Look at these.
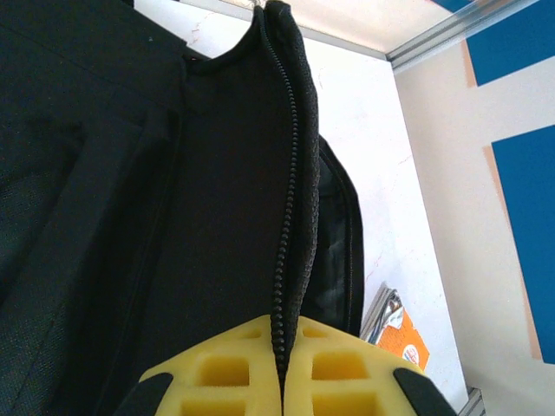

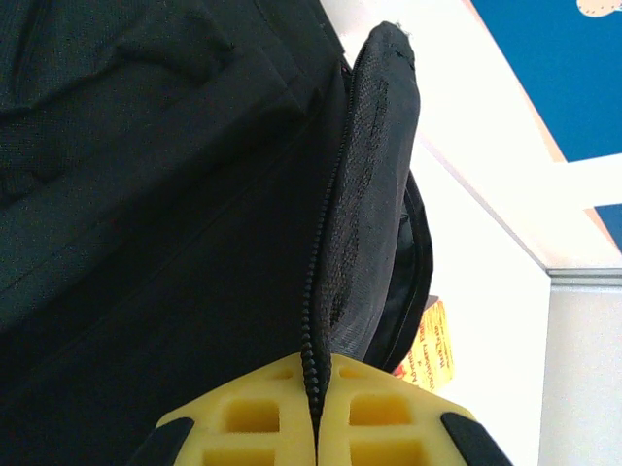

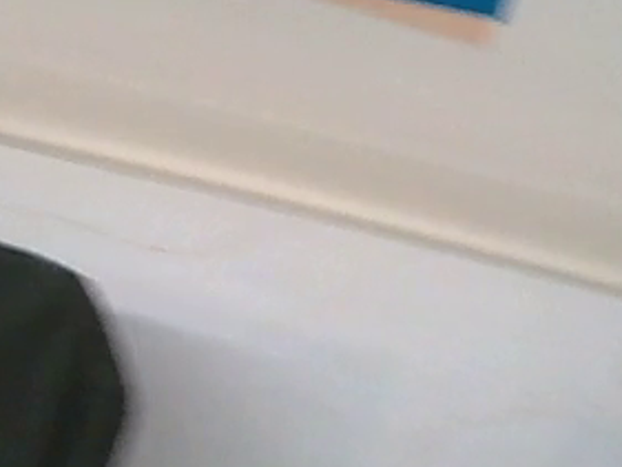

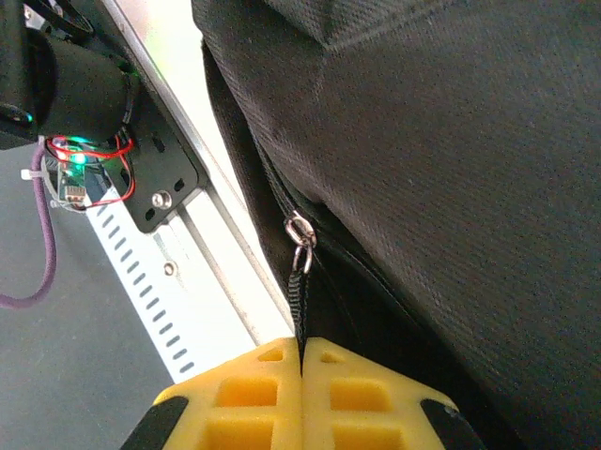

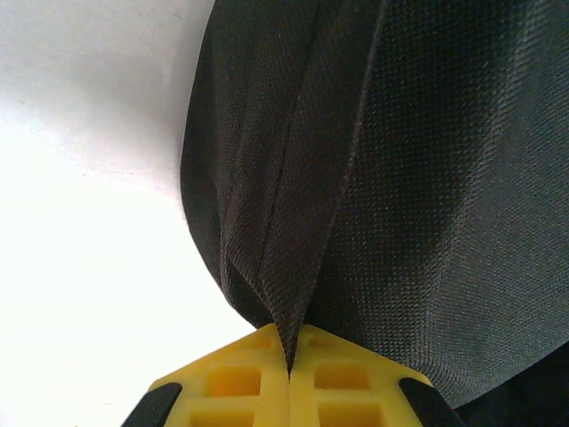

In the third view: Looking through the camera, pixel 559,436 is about 405 millimeters away.
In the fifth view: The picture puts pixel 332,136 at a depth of 70 millimeters.
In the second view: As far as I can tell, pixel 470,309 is 562 millimeters from the camera.
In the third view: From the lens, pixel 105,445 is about 232 millimeters away.
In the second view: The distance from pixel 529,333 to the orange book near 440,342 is 373 millimeters.
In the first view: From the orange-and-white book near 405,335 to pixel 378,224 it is 186 millimeters.
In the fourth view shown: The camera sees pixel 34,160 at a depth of 314 millimeters.
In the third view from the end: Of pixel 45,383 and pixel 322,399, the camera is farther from pixel 322,399.
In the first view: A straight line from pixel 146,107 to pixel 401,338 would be 497 millimeters long.
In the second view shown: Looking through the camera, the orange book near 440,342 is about 432 millimeters away.
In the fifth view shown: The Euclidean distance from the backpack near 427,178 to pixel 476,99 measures 18 millimeters.
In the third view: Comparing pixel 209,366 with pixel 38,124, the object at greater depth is pixel 38,124.
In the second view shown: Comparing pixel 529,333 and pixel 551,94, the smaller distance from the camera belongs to pixel 551,94.
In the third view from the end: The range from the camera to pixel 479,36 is 487 millimeters.
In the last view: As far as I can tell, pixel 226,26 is 111 millimeters from the camera.
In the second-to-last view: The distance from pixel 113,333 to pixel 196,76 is 213 millimeters.
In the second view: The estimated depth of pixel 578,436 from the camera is 699 millimeters.
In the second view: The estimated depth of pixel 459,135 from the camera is 523 millimeters.
